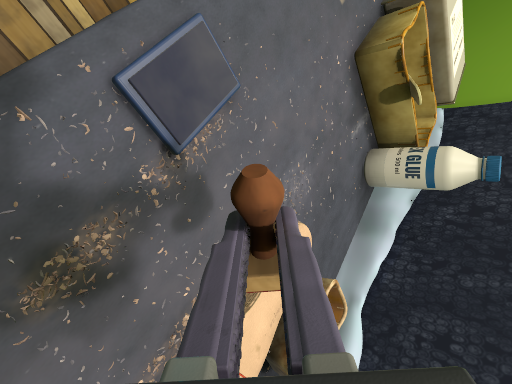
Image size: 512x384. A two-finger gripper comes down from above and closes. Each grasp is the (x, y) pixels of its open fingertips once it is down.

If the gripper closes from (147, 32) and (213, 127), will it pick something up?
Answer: Yes

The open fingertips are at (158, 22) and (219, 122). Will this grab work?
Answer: Yes

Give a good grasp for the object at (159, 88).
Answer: [[148, 29], [215, 128]]

